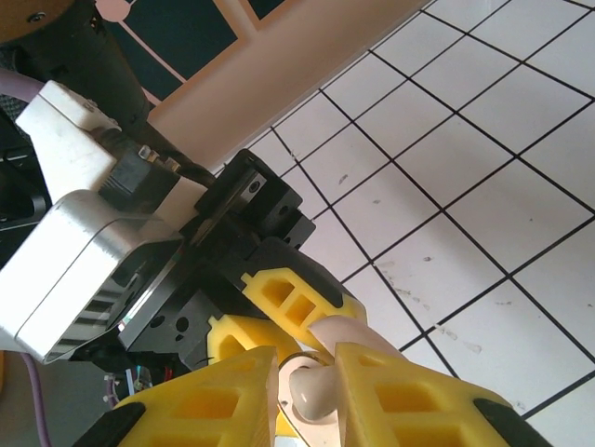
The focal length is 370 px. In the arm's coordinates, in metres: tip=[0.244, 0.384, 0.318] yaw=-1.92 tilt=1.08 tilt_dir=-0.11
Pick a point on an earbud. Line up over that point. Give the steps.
Earbud: pixel (314, 402)
Where the gripper would land: (335, 378)
Offset right in the picture ≈ -0.007 m
Offset up in the picture ≈ -0.007 m
Picture right, in the arm's axes = (cos(yaw), sin(yaw)) = (cos(-1.92), sin(-1.92)) = (-0.342, -0.940)
Picture up, in the arm's axes = (-sin(yaw), cos(yaw)) = (0.940, -0.342)
Move = offset right * picture right + offset up * picture up = -0.007 * (-0.342, -0.940) + (-0.007) * (0.940, -0.342) = (-0.004, 0.009) m
New position = tip + move = (0.244, 0.384) + (-0.004, 0.009) = (0.240, 0.393) m
Length of the move = sqrt((-0.004)^2 + 0.009^2) = 0.010 m
Lined up before moving (within 0.02 m)? 0.010 < 0.02, so yes
